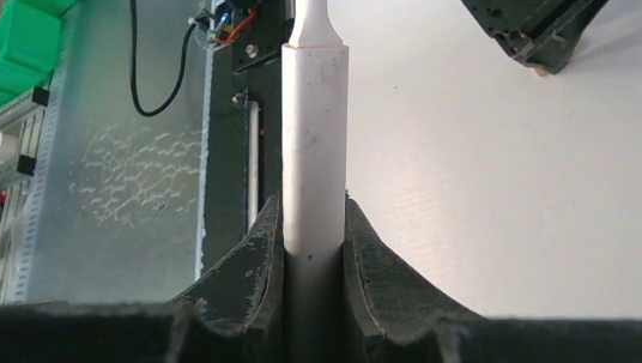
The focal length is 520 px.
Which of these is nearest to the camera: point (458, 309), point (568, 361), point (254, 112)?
point (568, 361)

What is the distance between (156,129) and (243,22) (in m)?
0.174

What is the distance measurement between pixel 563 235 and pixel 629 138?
0.074 metres

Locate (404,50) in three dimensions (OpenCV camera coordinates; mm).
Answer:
(73, -115, 447)

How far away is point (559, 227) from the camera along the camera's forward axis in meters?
0.336

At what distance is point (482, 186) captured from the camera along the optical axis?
0.374 metres

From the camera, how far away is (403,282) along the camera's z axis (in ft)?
0.295

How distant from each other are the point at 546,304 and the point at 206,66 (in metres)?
0.445

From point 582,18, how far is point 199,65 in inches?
16.95

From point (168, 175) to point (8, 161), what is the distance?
38.0 centimetres

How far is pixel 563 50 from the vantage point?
340 millimetres

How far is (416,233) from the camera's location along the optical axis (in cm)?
39.4

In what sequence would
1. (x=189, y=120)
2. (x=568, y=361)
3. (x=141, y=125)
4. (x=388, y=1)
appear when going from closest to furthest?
(x=568, y=361), (x=388, y=1), (x=189, y=120), (x=141, y=125)

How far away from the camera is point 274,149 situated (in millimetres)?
504

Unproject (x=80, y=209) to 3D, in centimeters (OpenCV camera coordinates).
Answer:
(-31.5, 3.6, 67.7)

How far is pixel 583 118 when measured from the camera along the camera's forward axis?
1.131 feet

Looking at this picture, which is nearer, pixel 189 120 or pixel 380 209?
pixel 380 209

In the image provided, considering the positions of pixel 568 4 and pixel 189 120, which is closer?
pixel 568 4

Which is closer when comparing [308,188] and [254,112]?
[308,188]

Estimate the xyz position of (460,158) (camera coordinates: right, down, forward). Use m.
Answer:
(0.105, -0.018, 0.390)

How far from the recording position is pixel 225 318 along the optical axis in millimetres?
72

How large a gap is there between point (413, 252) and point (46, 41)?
2.472ft

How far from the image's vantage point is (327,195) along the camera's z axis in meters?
0.099
